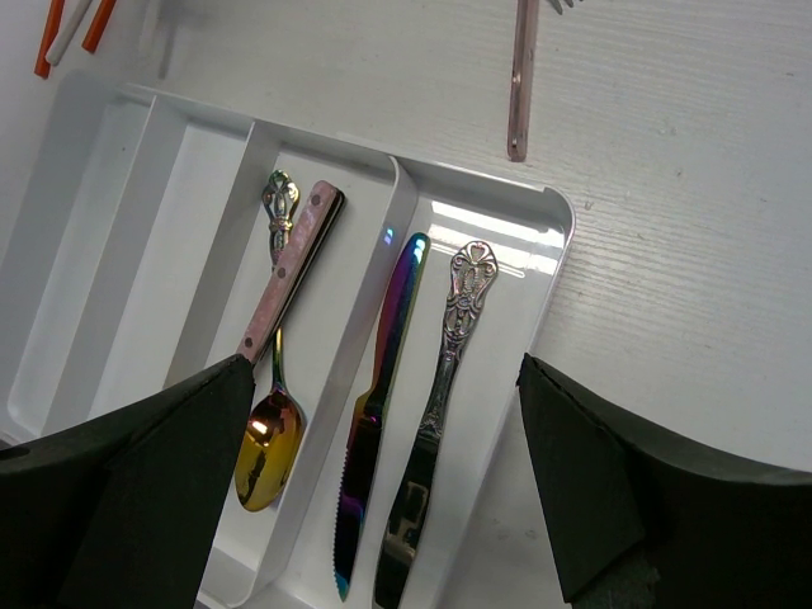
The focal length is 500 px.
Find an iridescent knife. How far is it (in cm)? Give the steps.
Pixel: (396, 311)
Edges: (334, 573), (413, 236)
Apparent span = sqrt((413 - 334)^2 + (573 - 236)^2) = 346 px
Real span ≈ 20.3 cm
Depth = focal length * real span / apparent span = 500 * 20.3 / 346 = 29.3 cm
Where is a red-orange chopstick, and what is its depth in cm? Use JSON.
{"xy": [43, 47], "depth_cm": 39.2}
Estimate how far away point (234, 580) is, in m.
0.29
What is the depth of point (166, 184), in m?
0.35
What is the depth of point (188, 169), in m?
0.34
